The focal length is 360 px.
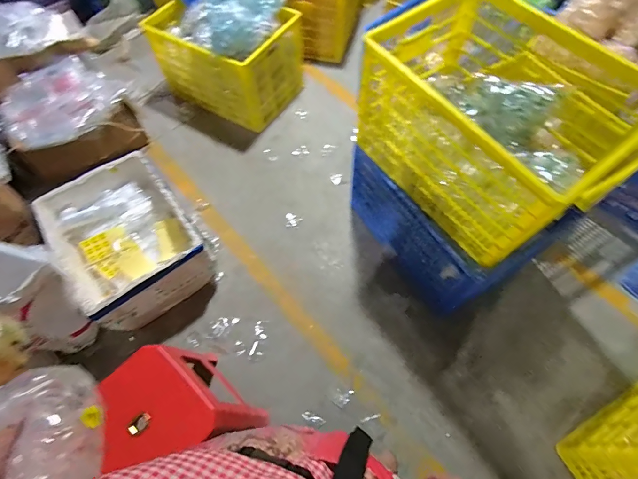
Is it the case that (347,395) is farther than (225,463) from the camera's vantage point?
Yes

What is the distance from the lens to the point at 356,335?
1309 millimetres

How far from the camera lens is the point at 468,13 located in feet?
3.542

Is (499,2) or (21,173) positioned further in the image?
(21,173)

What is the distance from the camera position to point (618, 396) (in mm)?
1173

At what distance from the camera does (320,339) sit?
4.321ft

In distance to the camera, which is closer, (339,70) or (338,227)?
(338,227)

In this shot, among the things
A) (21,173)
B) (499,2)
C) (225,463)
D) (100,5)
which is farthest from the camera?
(100,5)

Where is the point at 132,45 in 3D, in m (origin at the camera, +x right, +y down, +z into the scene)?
(-1.047, -1.088, 1.976)

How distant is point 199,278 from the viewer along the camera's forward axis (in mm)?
1325

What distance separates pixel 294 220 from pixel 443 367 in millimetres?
811

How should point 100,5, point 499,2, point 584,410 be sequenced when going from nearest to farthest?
point 499,2 → point 584,410 → point 100,5

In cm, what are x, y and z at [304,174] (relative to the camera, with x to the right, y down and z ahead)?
(-7.0, -30.3, 165.6)

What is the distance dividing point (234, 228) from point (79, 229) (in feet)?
1.894

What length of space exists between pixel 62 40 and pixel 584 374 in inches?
94.33

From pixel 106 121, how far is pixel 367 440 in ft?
4.964

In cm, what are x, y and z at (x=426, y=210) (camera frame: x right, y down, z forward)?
(33.8, -9.0, 112.3)

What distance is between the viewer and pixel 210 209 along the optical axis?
1549 millimetres

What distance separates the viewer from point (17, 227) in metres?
1.162

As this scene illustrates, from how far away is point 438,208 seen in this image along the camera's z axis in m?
1.079

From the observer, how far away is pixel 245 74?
1559 millimetres

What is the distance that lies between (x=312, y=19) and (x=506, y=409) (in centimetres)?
183.0

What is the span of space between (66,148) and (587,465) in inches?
81.90
